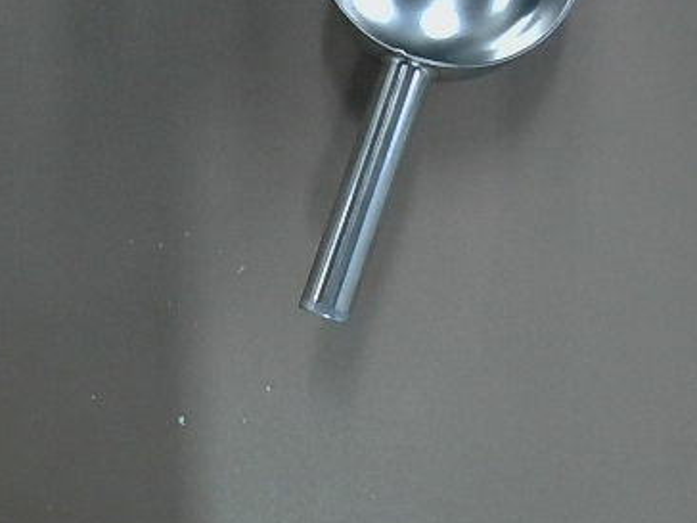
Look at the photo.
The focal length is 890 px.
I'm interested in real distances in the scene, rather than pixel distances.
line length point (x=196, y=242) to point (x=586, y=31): 18.2 cm
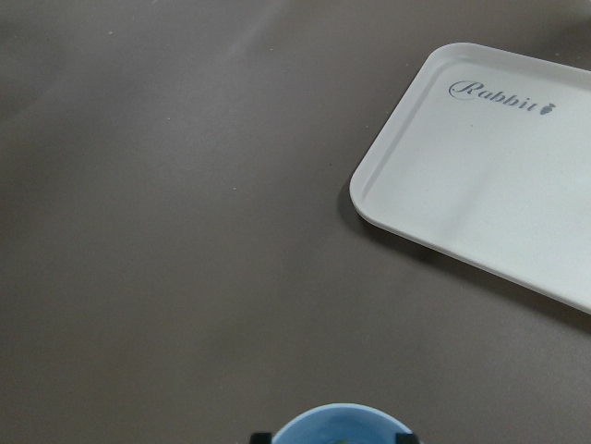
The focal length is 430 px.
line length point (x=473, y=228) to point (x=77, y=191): 32.6 cm
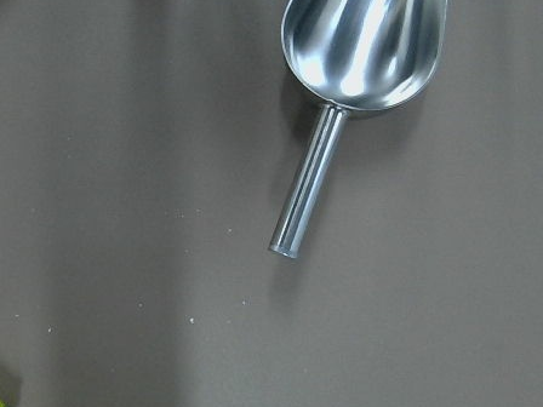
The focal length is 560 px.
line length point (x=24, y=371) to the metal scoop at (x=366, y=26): 32.7 cm
